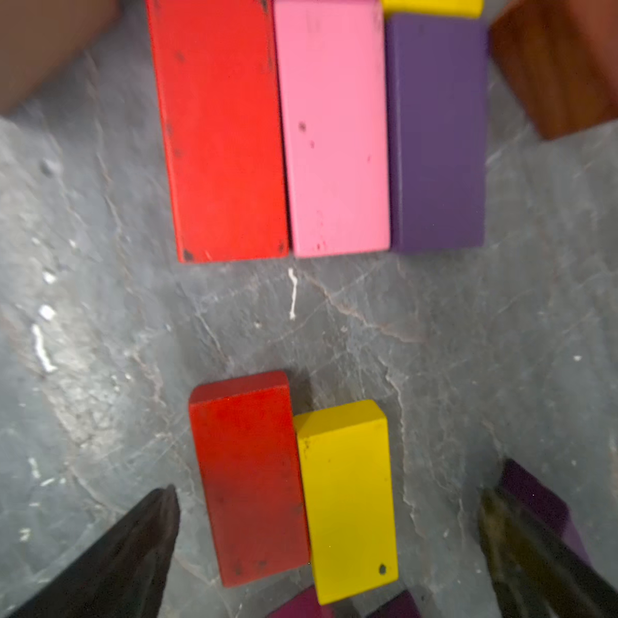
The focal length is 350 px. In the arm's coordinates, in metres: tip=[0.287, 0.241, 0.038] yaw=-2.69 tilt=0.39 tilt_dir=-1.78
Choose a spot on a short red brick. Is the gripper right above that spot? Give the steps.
Short red brick: pixel (244, 475)
Going straight down, the gripper lands at: (317, 467)
Error right in the image ≈ -0.023 m
Error up in the image ≈ 0.000 m
Image right, in the arm's axes = (cos(yaw), sin(yaw)) = (cos(-2.69), sin(-2.69)) = (-0.900, -0.436)
Image up, in the arm's axes = (-sin(yaw), cos(yaw)) = (0.436, -0.900)
Move = error right × image right + error up × image up = -0.023 × (-0.900, -0.436) + 0.000 × (0.436, -0.900) = (0.021, 0.010) m
New position = tip + move = (0.287, 0.241) + (0.021, 0.010) = (0.308, 0.251) m
Length of the move = √(0.021² + 0.010²) = 0.023 m
Lined up (within 0.02 m)? 0.023 ≥ 0.02, so no
